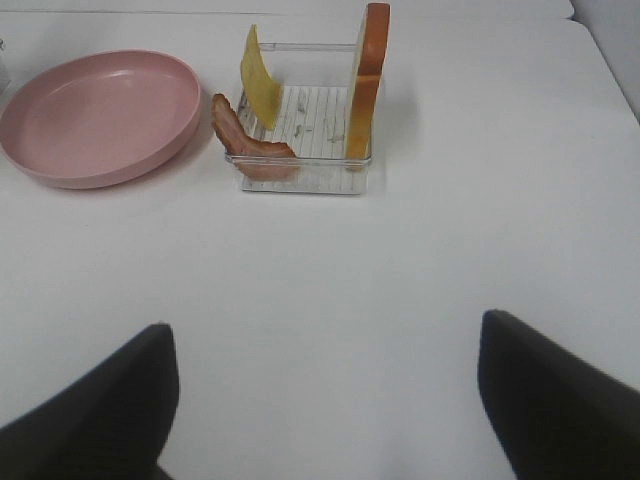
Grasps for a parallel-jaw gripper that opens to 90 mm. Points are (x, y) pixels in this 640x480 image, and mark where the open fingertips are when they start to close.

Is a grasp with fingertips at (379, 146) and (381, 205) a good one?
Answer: No

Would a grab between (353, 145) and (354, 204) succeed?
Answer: No

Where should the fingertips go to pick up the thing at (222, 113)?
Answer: [[289, 193], [301, 152]]

